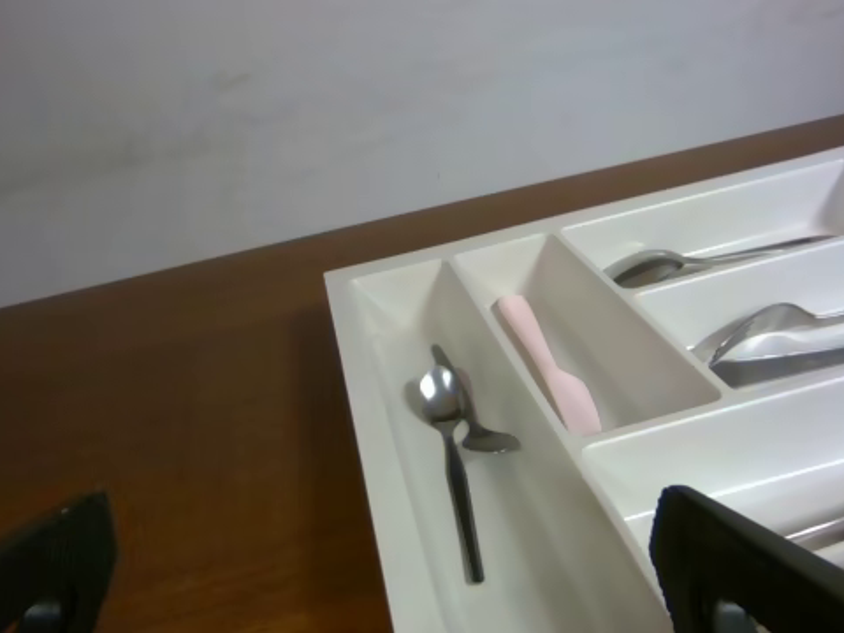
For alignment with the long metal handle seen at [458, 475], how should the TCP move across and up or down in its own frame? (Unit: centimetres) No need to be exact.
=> right 4 cm and down 14 cm
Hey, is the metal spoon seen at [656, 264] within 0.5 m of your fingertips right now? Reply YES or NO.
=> YES
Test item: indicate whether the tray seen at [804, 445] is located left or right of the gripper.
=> right
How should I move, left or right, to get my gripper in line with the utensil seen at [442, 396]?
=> right
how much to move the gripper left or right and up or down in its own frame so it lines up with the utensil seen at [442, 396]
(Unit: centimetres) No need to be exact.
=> right 3 cm and down 12 cm
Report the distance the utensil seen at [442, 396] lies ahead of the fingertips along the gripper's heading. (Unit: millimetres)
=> 217 mm
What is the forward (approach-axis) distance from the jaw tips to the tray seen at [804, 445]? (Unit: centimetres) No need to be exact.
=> 15 cm
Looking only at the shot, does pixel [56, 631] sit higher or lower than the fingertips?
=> lower
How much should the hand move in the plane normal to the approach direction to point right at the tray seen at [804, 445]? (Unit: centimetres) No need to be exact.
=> right 20 cm and down 10 cm
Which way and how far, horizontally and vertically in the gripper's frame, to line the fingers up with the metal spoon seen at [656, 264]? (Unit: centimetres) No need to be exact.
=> right 21 cm and down 8 cm
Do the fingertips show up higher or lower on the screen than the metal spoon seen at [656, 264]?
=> lower
